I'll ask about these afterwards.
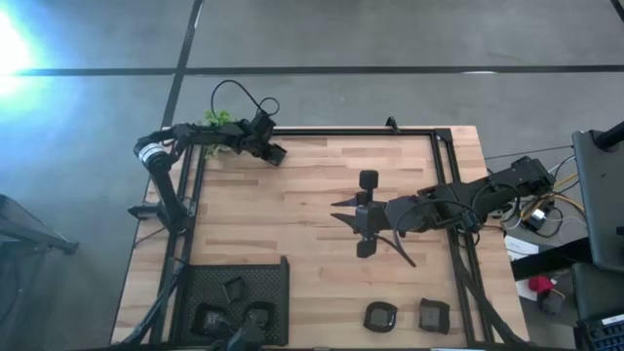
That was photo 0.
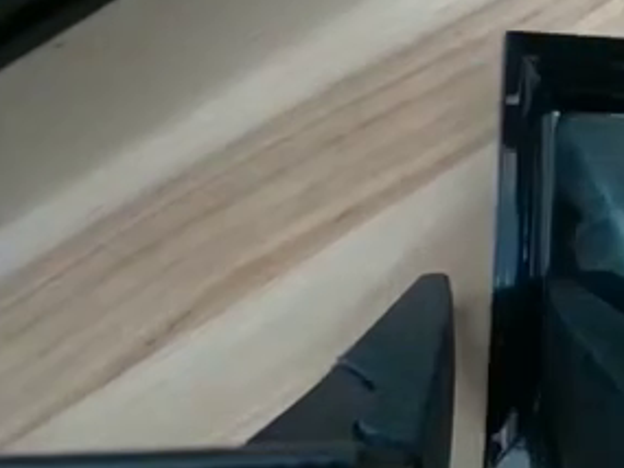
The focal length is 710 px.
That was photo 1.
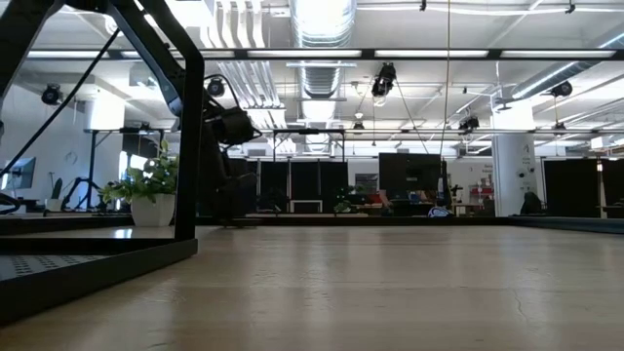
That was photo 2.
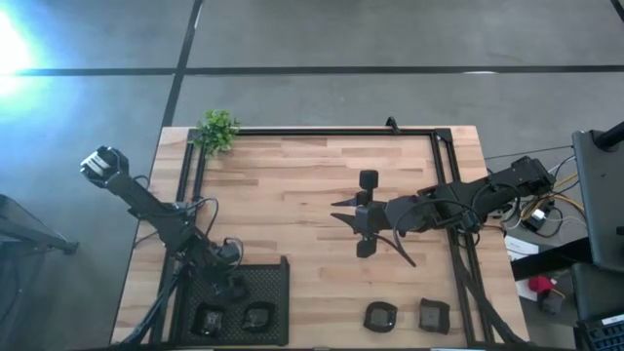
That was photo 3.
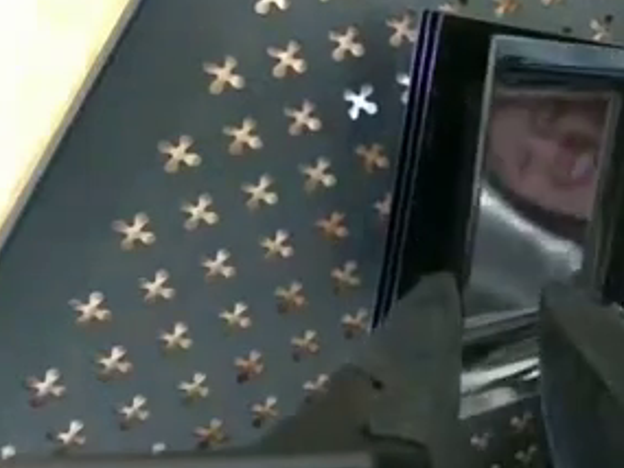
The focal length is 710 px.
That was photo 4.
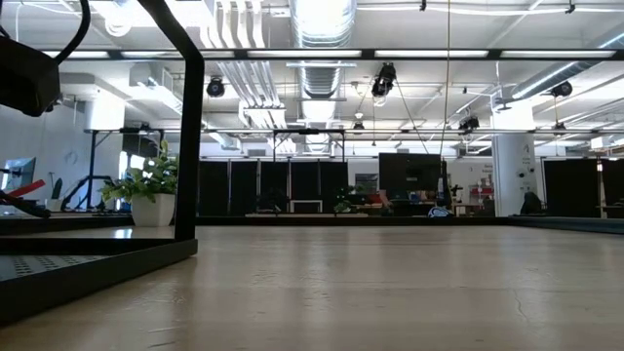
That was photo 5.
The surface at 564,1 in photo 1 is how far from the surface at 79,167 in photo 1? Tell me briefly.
Roughly 7.9 centimeters.
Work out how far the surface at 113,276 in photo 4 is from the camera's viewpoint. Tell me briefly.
It's about 13.2 centimeters away.
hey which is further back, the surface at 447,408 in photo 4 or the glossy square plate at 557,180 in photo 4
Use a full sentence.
The glossy square plate at 557,180 in photo 4 is further away.
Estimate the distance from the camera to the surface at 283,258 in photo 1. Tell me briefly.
Estimated at 11.2 centimeters.
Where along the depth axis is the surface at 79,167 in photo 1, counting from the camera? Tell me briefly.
I'd say 11.6 centimeters.
